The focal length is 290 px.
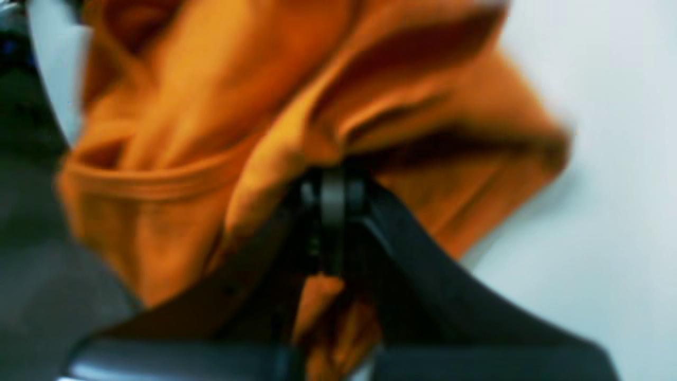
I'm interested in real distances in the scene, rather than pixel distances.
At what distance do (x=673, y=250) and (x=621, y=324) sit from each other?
30 millimetres

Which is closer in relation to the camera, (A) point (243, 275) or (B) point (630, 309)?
(A) point (243, 275)

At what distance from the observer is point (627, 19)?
0.102m

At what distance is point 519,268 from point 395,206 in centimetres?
6.2

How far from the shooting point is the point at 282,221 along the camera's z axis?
0.083 meters

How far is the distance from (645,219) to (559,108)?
4.7 centimetres

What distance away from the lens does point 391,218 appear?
81mm

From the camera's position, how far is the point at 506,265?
11.2 cm

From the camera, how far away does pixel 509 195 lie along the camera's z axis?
0.107m

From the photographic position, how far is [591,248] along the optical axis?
0.102m

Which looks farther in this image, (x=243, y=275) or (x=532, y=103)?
(x=532, y=103)

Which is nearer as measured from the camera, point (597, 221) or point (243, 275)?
point (243, 275)

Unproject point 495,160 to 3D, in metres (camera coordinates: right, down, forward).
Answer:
(0.058, -0.011, 0.106)

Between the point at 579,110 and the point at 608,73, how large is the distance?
0.050 feet

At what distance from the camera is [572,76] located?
0.354 ft

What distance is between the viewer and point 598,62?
0.105 meters

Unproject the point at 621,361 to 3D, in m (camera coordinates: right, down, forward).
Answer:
(0.094, 0.057, 0.095)

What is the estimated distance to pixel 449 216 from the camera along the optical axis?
11.0cm

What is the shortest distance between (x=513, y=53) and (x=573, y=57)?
20 mm

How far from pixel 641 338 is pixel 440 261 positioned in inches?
3.49

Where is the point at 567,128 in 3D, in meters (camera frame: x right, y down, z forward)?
(0.085, -0.023, 0.107)
